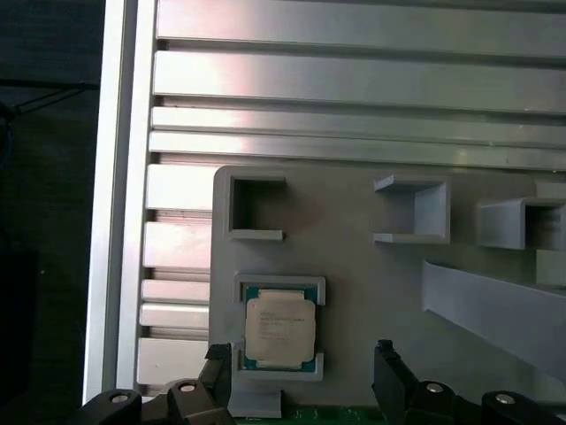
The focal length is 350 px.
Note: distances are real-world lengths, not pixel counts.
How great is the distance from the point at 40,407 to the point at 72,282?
40.1 centimetres

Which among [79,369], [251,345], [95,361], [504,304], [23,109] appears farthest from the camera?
[79,369]

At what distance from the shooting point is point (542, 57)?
9.58 inches

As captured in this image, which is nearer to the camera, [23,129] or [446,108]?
[446,108]

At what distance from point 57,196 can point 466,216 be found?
1214 millimetres

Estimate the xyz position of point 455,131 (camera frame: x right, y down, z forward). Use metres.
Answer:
(0.122, -0.059, 0.243)

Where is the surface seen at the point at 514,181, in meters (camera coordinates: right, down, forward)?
(0.158, -0.024, 0.235)

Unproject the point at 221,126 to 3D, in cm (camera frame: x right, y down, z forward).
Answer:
(-4.1, -6.2, 24.4)

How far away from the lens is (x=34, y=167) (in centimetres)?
111.5

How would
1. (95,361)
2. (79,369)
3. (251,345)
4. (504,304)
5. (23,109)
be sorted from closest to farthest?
(504,304), (251,345), (95,361), (23,109), (79,369)

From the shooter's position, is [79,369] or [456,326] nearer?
[456,326]

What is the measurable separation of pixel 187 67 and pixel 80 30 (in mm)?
1186

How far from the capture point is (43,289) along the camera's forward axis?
3.590 feet

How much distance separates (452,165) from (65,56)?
1312mm

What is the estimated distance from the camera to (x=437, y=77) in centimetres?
24.3

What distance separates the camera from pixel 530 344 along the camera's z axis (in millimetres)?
135

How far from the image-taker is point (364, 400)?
23.0cm

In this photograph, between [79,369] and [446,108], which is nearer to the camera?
[446,108]

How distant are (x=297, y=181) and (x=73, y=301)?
112.2 centimetres

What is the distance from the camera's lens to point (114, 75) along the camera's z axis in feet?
0.80

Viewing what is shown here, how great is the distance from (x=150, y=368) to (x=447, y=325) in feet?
0.66

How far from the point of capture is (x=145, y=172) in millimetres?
243

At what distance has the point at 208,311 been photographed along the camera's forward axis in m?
0.24
